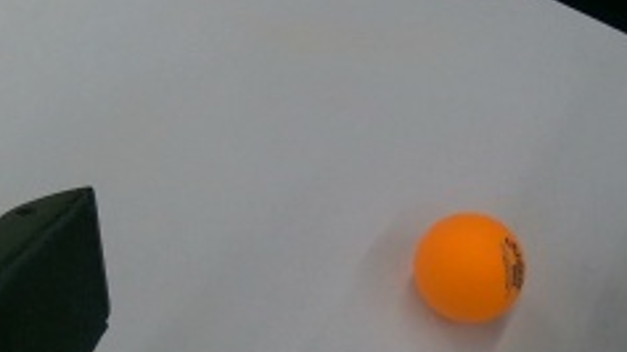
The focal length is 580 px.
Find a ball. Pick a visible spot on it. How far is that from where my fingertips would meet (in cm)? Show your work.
Where the fingertips would meet: at (371, 211), depth: about 11.2 cm
Ball: at (469, 268), depth: about 19.6 cm
Forward = object depth - fingertip depth = 19.6 - 11.2 = 8.4 cm
Right of the fingertips: about 4.1 cm
Down from the fingertips: about 2.1 cm
Distance = sqrt(forward^2 + right^2 + down^2) = sqrt(8.4^2 + 4.1^2 + 2.1^2) = 9.6 cm
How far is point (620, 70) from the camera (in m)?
0.32
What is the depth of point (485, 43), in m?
0.32
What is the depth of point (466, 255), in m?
0.20
